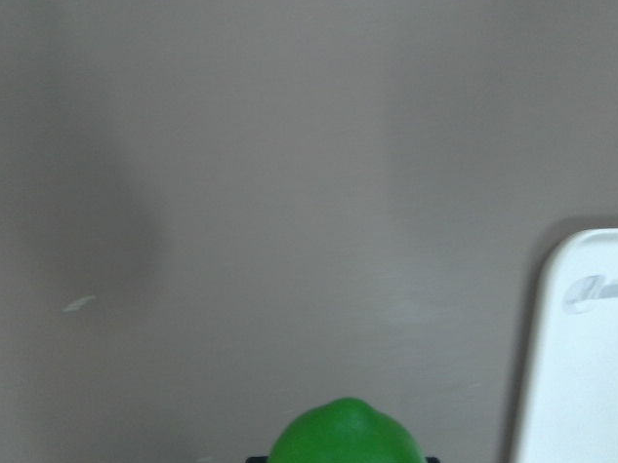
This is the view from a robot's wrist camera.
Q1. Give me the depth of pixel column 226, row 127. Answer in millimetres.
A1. Depth: 220 mm.

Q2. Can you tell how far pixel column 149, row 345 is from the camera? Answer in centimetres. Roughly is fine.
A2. I'd estimate 23 cm.

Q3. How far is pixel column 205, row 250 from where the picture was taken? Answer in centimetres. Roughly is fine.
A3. Around 23 cm.

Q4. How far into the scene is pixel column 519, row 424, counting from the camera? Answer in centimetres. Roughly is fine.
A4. 30 cm.

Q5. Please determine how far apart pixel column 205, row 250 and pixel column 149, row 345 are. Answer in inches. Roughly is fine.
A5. About 2 in.

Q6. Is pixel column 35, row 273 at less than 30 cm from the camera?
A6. Yes.

